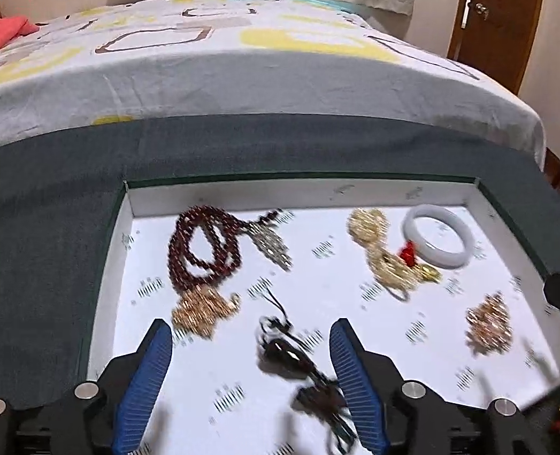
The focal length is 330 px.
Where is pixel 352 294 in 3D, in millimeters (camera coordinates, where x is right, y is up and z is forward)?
(49, -44, 213)

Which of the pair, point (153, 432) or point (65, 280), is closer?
point (153, 432)

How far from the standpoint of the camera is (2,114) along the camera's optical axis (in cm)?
37.3

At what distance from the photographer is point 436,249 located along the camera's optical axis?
0.783ft

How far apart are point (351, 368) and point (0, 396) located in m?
0.200

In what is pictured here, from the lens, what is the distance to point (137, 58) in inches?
15.72

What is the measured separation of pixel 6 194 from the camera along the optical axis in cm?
26.9

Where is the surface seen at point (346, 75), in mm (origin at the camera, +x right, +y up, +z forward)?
(100, 222, 438)

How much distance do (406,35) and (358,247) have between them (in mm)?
1996

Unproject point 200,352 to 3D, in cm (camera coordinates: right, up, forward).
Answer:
(-4.4, -7.0, 17.3)

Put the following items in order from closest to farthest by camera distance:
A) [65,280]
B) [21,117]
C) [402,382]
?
[402,382] → [65,280] → [21,117]

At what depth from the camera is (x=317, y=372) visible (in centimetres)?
16.5

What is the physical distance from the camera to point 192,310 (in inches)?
7.34

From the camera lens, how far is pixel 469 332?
0.646ft

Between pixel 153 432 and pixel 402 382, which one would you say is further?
pixel 153 432

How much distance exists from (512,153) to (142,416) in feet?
2.154

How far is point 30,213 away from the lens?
245mm

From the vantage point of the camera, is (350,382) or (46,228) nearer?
(350,382)

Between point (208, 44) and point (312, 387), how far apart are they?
1.604 ft

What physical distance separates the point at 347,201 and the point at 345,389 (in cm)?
19.6

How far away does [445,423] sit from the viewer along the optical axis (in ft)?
0.202

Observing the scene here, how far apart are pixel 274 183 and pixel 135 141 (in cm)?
21.4

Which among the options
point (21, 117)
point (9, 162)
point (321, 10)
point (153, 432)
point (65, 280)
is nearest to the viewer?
point (153, 432)
